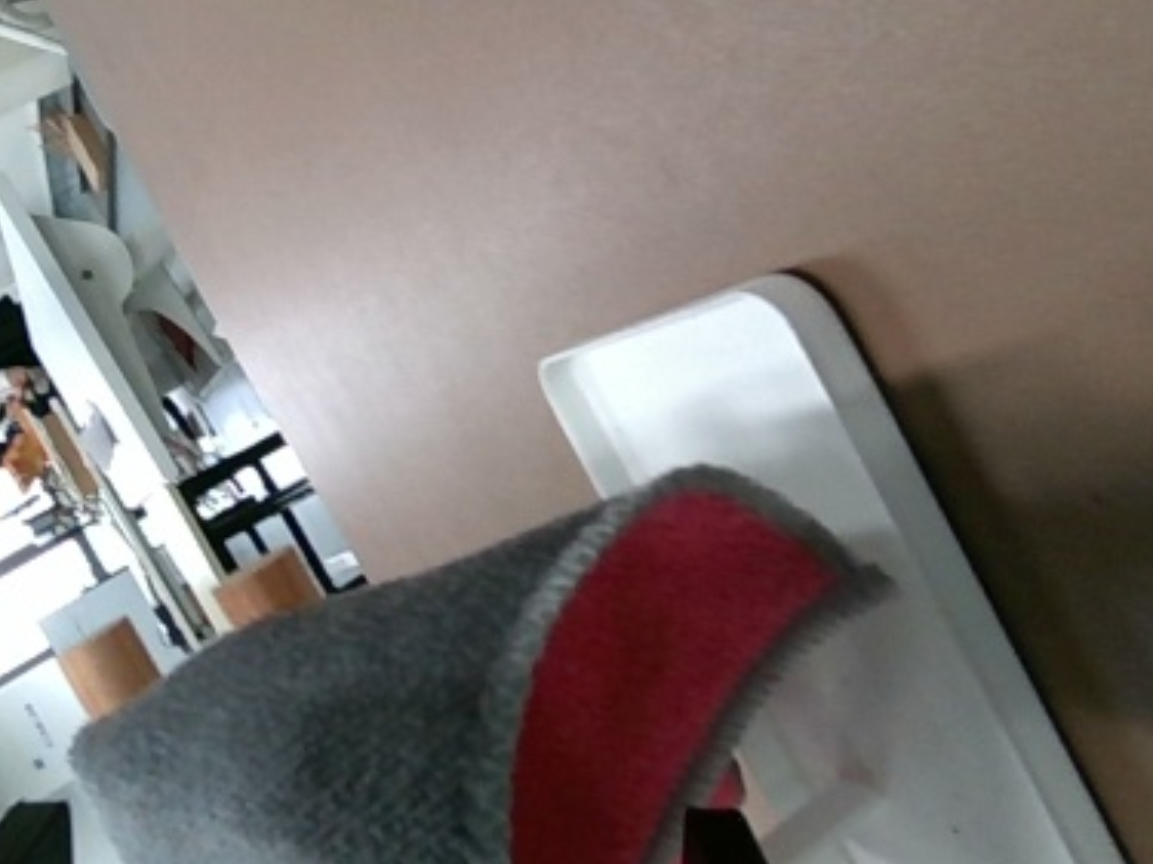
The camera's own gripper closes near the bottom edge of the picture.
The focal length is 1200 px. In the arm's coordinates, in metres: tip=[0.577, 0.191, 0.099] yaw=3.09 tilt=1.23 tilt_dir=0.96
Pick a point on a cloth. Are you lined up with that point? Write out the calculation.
Cloth: pixel (352, 810)
Where the gripper would land, going straight down: (377, 842)
Gap right in the picture: about 0.001 m
Gap up in the picture: about 0.025 m
Picture right, in the arm's axes = (cos(yaw), sin(yaw)) = (cos(3.09), sin(3.09)) = (-0.999, 0.052)
Picture up, in the arm's axes = (-sin(yaw), cos(yaw)) = (-0.052, -0.999)
Move = gap right * picture right + gap up * picture up = 0.001 * (-0.999, 0.052) + 0.025 * (-0.052, -0.999) = (-0.002, -0.025) m
Target = tip + move = (0.577, 0.191) + (-0.002, -0.025) = (0.575, 0.166) m
Length of the move = sqrt((-0.002)^2 + (-0.025)^2) = 0.025 m
Lined up (within 0.02 m)? 0.025 >= 0.02, so no
